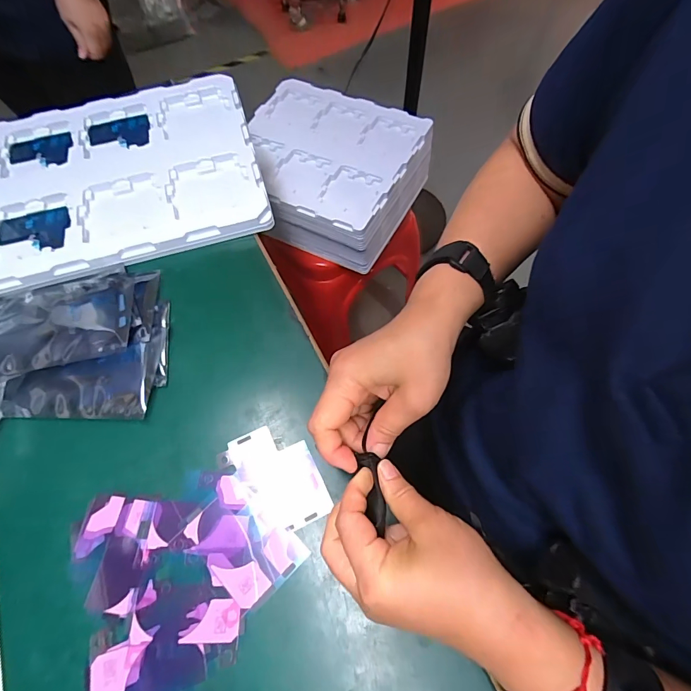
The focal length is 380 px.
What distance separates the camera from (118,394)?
332 millimetres

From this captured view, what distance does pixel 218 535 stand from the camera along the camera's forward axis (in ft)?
0.928

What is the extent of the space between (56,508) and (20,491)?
39 mm

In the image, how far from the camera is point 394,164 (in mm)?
661

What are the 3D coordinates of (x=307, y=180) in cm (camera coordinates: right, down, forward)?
(-6.7, -28.8, 67.2)

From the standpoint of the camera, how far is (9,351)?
0.344 meters

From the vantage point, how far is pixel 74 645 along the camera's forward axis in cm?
25.5

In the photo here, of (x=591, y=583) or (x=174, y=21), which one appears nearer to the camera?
(x=591, y=583)

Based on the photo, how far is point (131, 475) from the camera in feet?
1.001

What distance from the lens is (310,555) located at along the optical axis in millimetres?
276

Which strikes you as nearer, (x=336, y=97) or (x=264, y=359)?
(x=264, y=359)

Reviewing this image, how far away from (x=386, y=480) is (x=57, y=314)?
34.1 cm

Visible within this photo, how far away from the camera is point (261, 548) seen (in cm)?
27.9

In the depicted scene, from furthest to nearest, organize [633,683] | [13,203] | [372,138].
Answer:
1. [372,138]
2. [13,203]
3. [633,683]

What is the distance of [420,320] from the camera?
253 mm

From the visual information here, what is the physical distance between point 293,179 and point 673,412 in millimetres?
652

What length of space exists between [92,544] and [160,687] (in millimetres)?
110

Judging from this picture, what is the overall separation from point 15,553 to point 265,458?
203mm

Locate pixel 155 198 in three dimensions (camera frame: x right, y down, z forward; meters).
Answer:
(-0.220, -0.169, 0.440)

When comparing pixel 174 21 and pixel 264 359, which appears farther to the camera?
pixel 174 21

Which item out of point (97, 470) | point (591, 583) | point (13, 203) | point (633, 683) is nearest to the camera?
point (633, 683)

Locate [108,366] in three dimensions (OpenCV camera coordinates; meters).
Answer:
(-0.216, 0.019, 0.342)

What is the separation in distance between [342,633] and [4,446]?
320 millimetres
